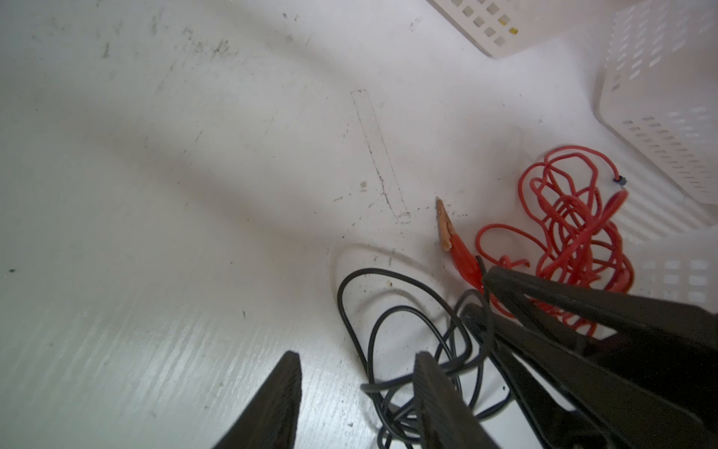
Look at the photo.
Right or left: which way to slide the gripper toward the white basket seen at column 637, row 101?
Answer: Pretty sure it's right.
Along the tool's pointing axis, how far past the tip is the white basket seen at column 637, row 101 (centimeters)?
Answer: The white basket seen at column 637, row 101 is 16.5 cm ahead.
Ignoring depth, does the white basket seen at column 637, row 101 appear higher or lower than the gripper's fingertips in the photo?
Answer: The white basket seen at column 637, row 101 is higher in the photo.
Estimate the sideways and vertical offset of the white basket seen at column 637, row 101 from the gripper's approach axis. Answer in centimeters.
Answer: Move 23.6 cm to the right and 8.0 cm up.
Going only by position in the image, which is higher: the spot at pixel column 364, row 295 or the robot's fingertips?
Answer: In the image, the spot at pixel column 364, row 295 appears higher than the robot's fingertips.
